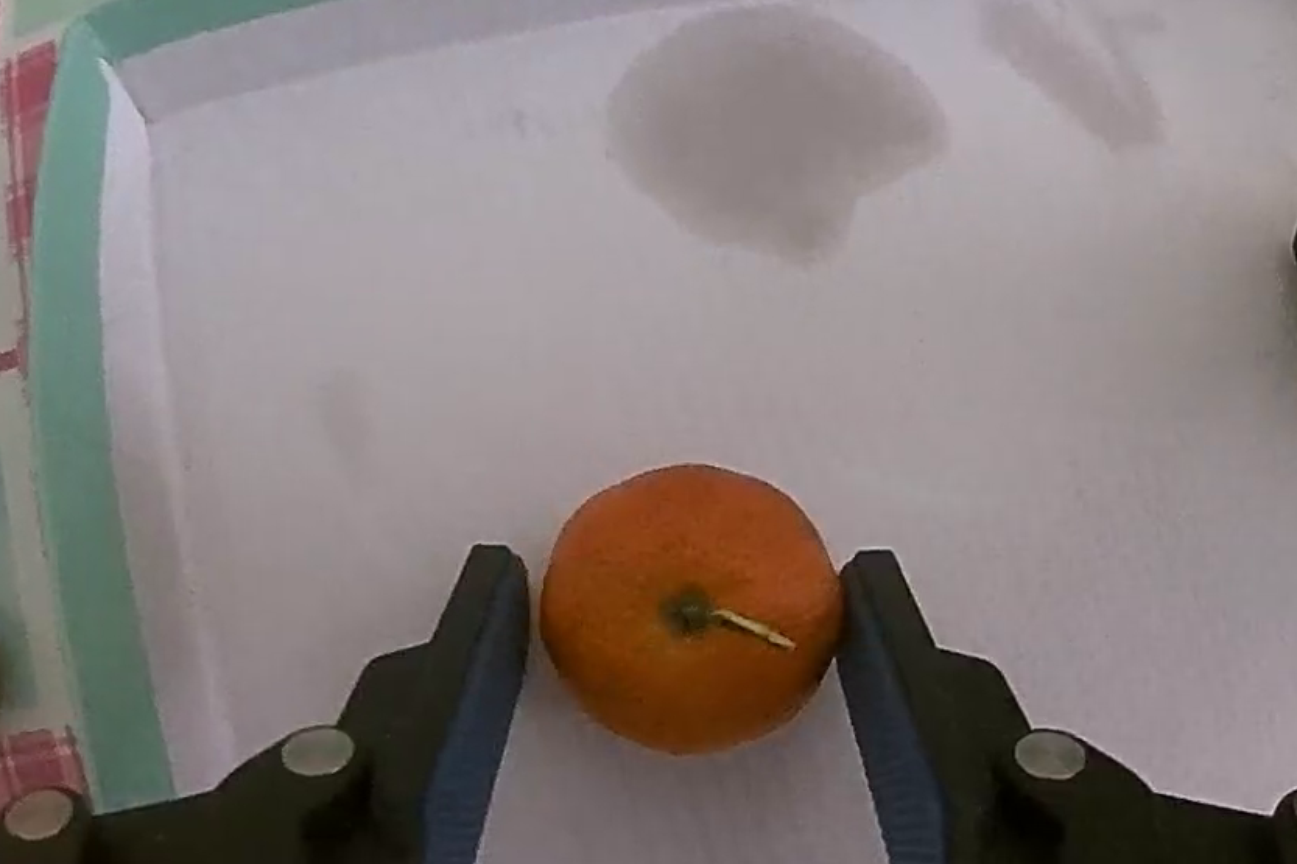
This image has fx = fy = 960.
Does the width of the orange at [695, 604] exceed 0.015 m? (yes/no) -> Yes
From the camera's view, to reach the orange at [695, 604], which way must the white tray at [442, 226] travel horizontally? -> Right
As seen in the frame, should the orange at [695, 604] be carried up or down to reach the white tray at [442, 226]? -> Up
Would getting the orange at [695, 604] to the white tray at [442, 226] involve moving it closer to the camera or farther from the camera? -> Farther
